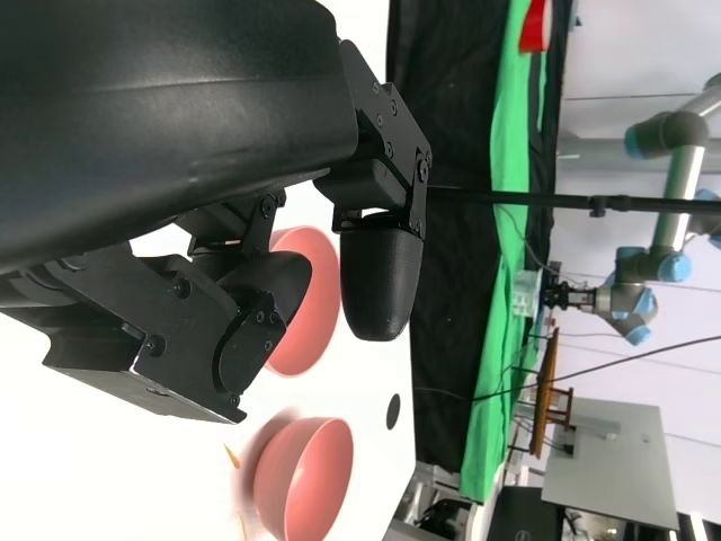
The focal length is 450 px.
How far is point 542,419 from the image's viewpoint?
48.42 inches

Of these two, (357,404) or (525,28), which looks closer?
(357,404)

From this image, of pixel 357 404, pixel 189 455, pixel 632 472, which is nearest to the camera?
pixel 189 455

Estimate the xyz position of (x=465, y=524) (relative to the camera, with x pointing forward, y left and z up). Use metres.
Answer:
(2.076, -0.466, -1.191)

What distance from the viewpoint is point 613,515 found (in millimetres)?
1280

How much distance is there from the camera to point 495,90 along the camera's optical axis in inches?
32.77

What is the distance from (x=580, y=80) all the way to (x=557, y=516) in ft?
5.717

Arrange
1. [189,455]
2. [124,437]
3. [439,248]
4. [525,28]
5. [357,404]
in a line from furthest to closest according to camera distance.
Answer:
[439,248], [525,28], [357,404], [189,455], [124,437]

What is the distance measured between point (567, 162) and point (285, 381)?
1711mm

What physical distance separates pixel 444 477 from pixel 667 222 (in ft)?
2.917

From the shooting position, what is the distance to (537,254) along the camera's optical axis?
125.6cm

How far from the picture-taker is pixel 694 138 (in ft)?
3.971

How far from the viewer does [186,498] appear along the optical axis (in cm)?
33.1

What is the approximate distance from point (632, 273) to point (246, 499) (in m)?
1.165

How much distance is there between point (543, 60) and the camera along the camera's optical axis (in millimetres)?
1031

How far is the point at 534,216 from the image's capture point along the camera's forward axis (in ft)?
3.797

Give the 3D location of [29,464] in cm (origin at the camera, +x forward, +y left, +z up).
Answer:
(22.9, 17.4, -10.1)

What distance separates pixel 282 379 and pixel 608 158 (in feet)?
5.594

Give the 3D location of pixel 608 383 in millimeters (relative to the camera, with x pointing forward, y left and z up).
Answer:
(2118, -1159, -541)

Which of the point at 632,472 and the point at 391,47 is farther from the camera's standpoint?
the point at 632,472

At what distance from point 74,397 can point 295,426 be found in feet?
0.636

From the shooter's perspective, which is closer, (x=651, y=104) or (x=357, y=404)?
(x=357, y=404)

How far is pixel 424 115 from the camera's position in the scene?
90.8 centimetres
